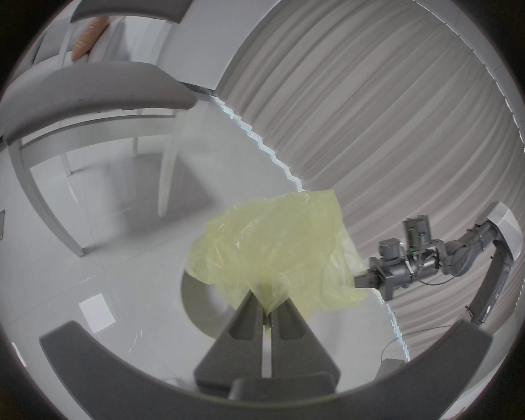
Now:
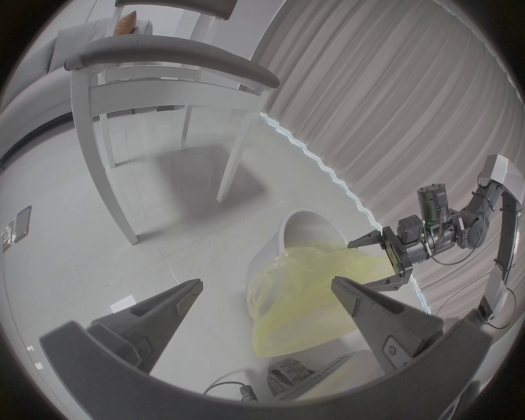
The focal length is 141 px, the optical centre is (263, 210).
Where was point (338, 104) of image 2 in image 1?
[311, 113]
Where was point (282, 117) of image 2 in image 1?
[255, 122]
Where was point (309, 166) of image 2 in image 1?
[273, 175]
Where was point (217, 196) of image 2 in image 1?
[158, 211]
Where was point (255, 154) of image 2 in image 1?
[213, 162]
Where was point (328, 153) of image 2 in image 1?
[296, 162]
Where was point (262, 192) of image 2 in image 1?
[210, 205]
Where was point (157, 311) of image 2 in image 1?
on the gripper
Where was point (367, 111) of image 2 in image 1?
[340, 122]
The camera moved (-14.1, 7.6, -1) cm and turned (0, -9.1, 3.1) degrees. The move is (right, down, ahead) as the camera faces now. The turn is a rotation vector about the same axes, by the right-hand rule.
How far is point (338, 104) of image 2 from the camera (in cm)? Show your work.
In image 1: (311, 113)
Lens distortion: too large to triangulate
Estimated depth ≈ 103.9 cm
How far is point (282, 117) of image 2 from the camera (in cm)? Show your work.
In image 1: (255, 122)
Lens distortion: too large to triangulate
Estimated depth ≈ 143.4 cm
